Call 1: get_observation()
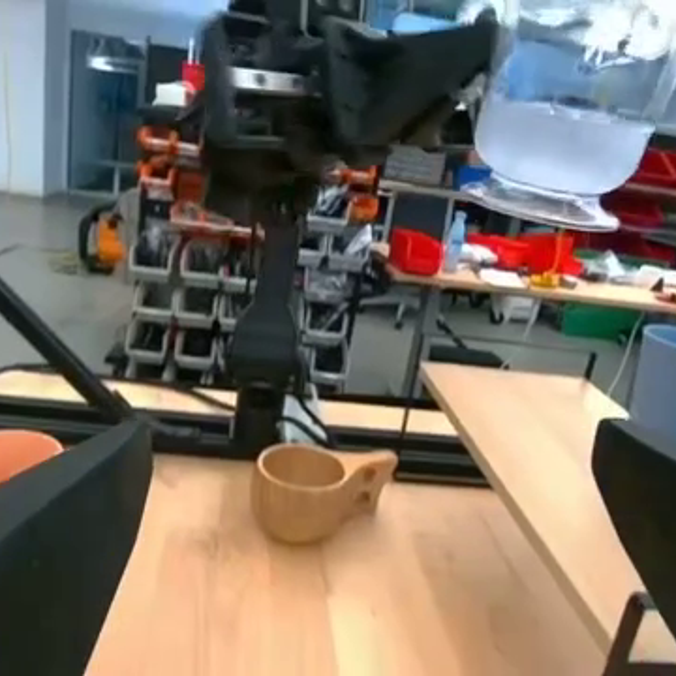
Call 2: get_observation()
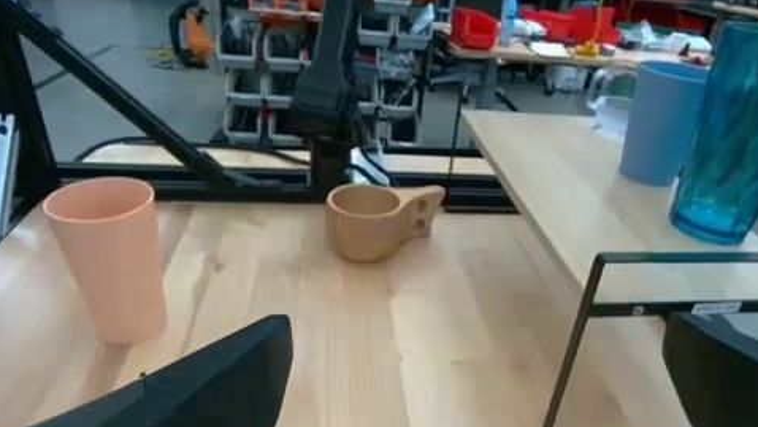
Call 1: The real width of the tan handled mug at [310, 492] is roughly 9 centimetres.
